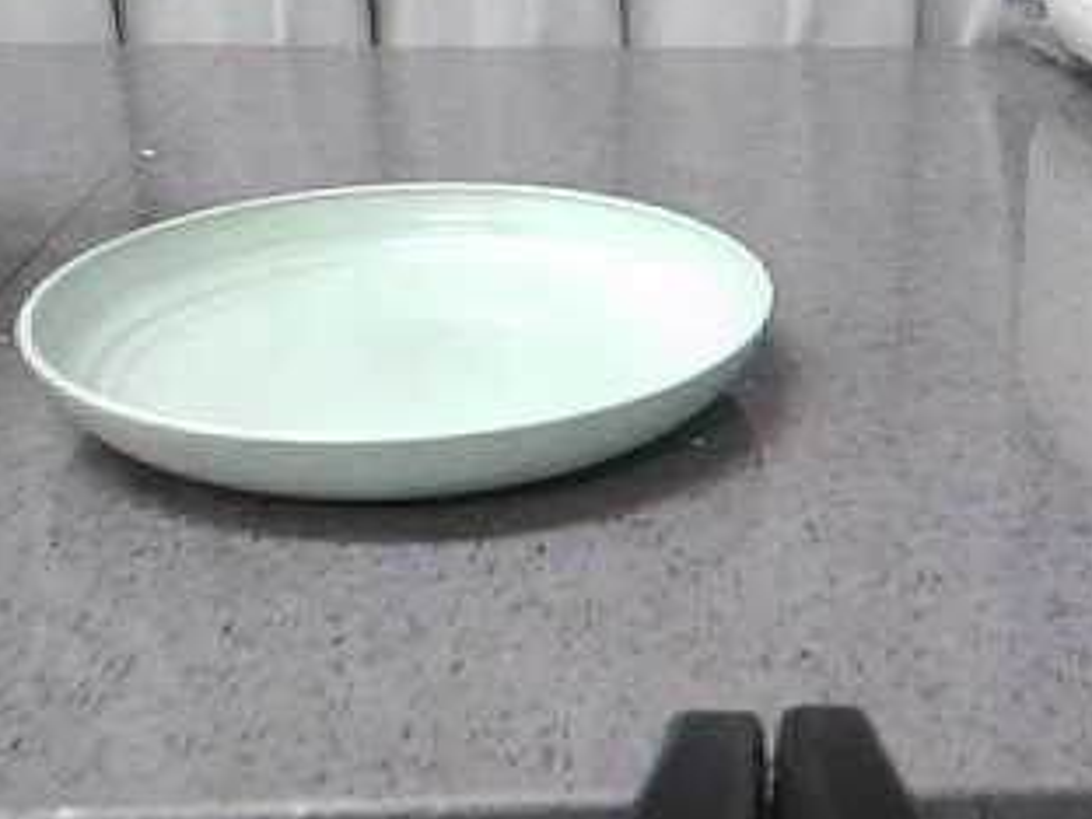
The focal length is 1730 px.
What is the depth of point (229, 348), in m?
0.48
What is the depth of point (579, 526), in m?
0.41
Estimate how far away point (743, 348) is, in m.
0.44
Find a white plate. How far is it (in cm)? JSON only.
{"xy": [390, 337], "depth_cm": 49.4}
